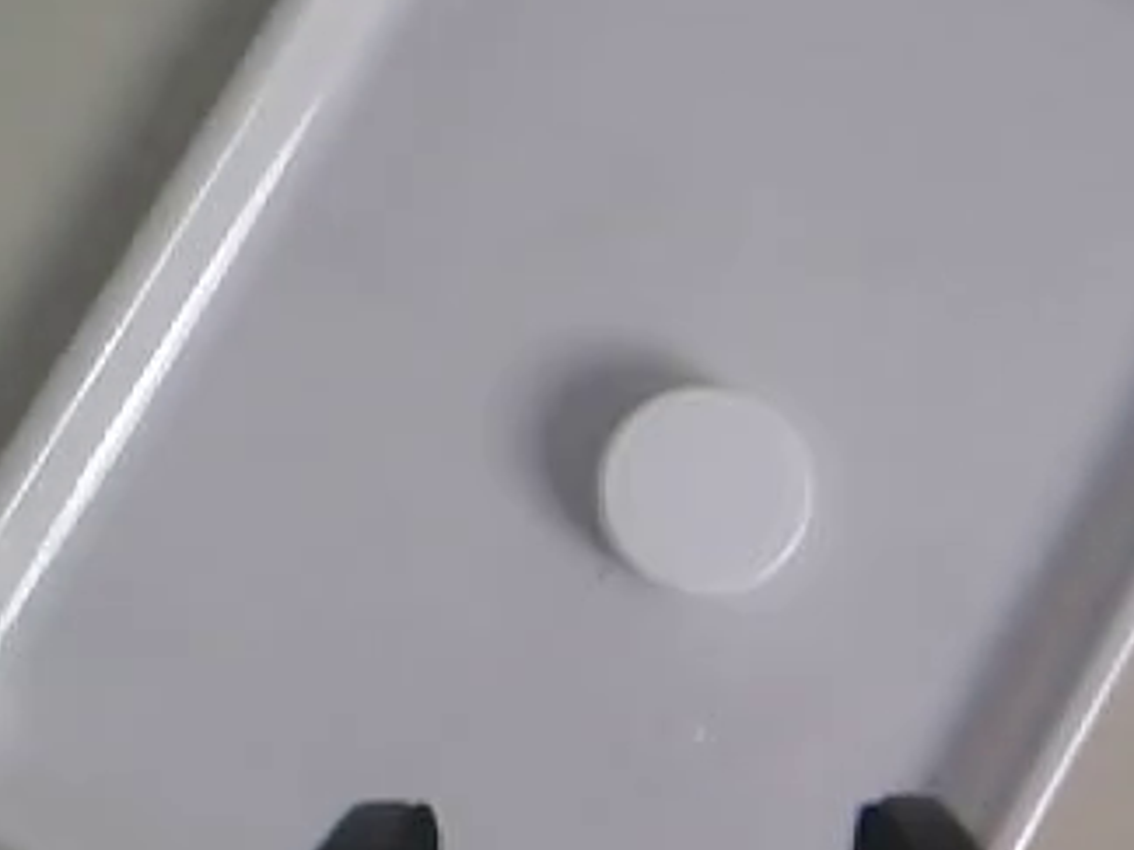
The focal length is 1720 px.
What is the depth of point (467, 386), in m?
0.328
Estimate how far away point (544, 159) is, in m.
0.333
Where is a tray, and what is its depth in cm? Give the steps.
Location: (918, 99)
Edge pixels: (142, 127), (1114, 676)
Size in pixels = sqrt((1114 - 142)**2 + (676 - 127)**2) = 1116 px
Actual size ~ 21.1 cm
Distance from the camera = focal length * actual size / size in pixels = 1720 * 21.1 / 1116 = 32.5 cm
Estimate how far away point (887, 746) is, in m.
0.323
